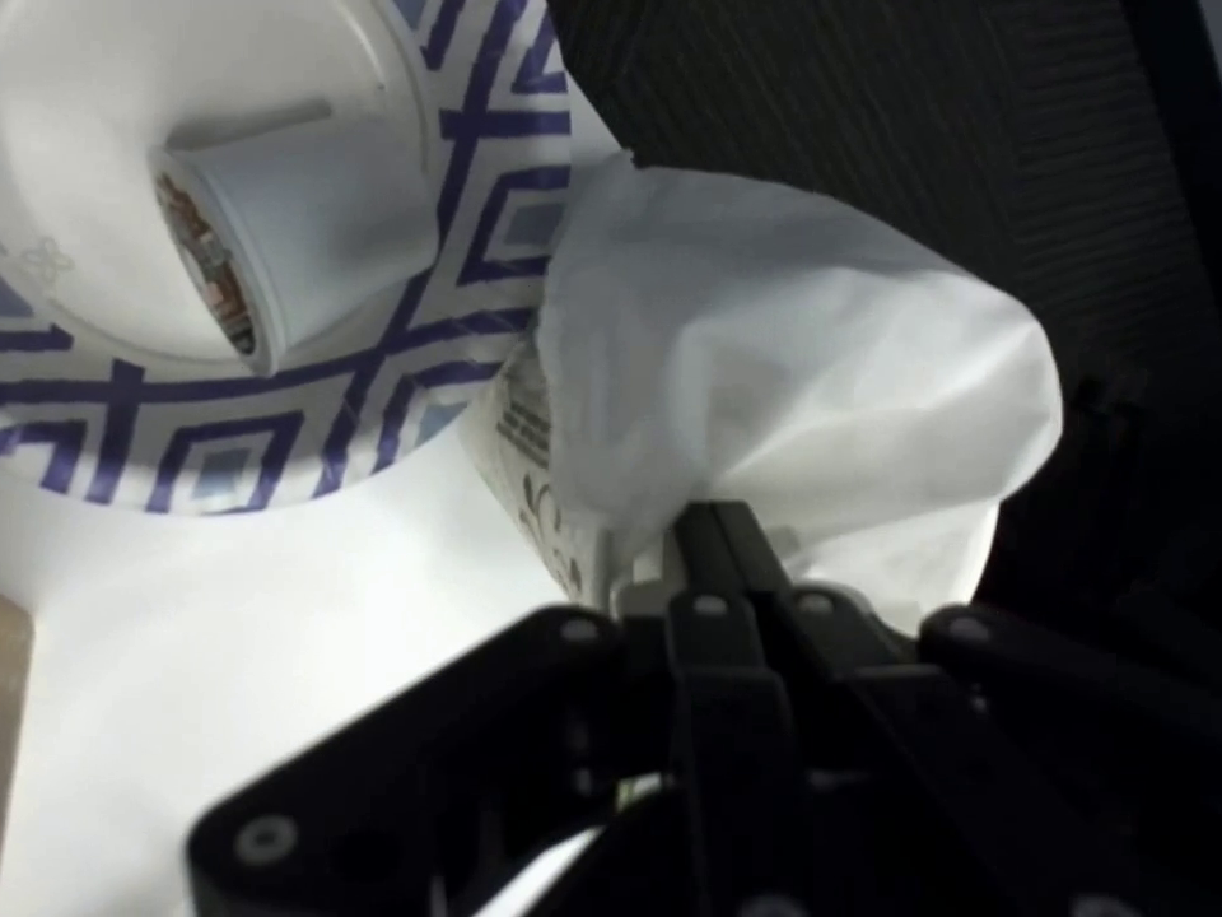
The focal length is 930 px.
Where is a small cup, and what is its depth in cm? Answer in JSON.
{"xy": [299, 212], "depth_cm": 18.0}
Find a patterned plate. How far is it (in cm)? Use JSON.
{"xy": [163, 437], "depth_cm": 19.7}
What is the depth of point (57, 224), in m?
0.199
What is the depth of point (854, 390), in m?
0.162
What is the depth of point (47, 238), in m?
0.199
